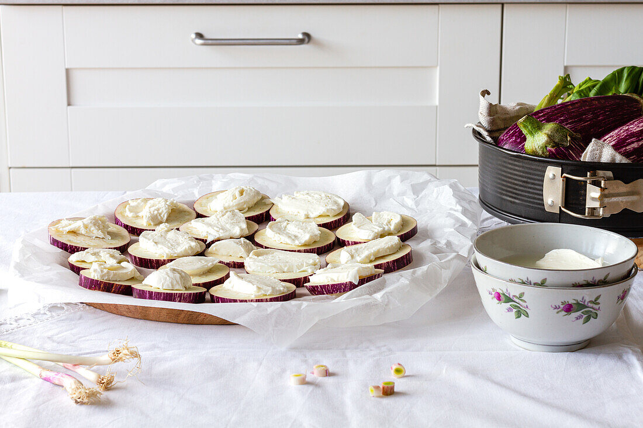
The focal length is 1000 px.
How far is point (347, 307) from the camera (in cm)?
84.3
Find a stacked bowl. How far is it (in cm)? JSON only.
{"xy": [552, 289], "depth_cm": 76.1}
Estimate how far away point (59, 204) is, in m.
1.194
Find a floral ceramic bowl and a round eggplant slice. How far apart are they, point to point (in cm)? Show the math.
Floral ceramic bowl: pixel (546, 238), depth ≈ 85.4 cm
Round eggplant slice: pixel (245, 298), depth ≈ 86.2 cm
Offset across the image ≈ 26.4 cm
Depth offset = 86.2 - 85.4 = 0.8 cm
Straight-line distance = √(offset across the image² + depth offset²) = √(26.4² + 0.8²) = 26.4 cm
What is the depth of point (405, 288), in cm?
87.3
